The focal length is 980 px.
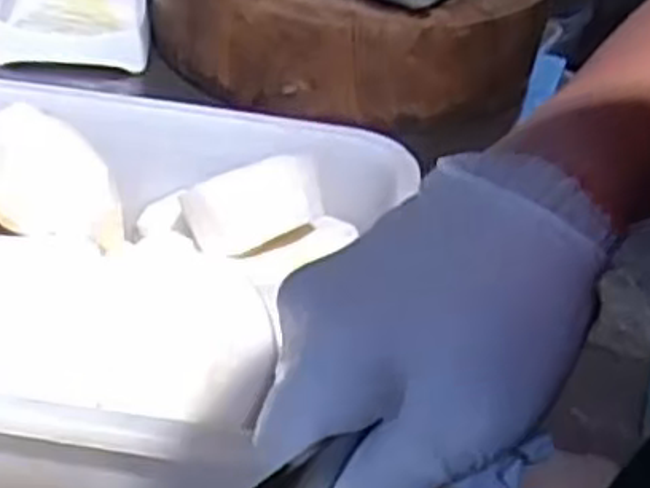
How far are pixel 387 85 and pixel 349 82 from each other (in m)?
0.033

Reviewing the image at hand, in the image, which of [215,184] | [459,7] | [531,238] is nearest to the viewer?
[531,238]

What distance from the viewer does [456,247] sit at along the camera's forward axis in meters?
0.276

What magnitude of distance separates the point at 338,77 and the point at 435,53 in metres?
0.086

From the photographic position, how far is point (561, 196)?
27.9cm

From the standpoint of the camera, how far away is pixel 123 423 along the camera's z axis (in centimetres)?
42.3

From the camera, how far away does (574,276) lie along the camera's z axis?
0.277 m

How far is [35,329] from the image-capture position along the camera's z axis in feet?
1.977

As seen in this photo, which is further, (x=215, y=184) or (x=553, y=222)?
(x=215, y=184)

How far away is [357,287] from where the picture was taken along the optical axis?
27.4cm

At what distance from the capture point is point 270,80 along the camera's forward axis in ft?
2.869

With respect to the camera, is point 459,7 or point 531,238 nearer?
point 531,238

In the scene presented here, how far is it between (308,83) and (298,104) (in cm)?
2.2

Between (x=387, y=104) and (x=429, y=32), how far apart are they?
74 millimetres

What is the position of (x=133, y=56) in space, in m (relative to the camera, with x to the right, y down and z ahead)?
(-0.181, -0.176, 0.913)

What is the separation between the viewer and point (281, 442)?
274 millimetres

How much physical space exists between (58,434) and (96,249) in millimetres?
218

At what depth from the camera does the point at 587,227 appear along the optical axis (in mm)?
279

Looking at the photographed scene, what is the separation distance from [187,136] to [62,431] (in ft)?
0.888

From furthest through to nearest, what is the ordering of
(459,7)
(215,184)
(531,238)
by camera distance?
(459,7) > (215,184) > (531,238)

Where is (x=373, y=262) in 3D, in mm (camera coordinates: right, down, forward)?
(13, 5, 281)

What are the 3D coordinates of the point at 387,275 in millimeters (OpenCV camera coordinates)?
(17, 9, 276)

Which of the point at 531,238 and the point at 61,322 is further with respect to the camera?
the point at 61,322
